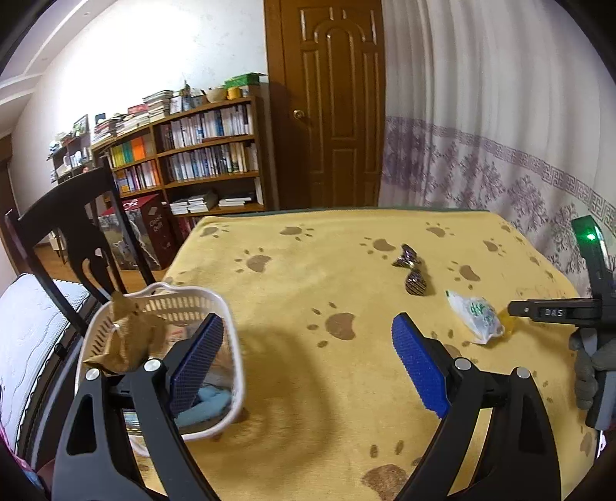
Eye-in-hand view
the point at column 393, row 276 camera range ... 34.4 cm
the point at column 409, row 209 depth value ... 53.4 cm
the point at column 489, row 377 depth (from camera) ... 5.7 cm
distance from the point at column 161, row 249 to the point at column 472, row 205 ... 199.6 cm
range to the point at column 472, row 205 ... 82.9 cm
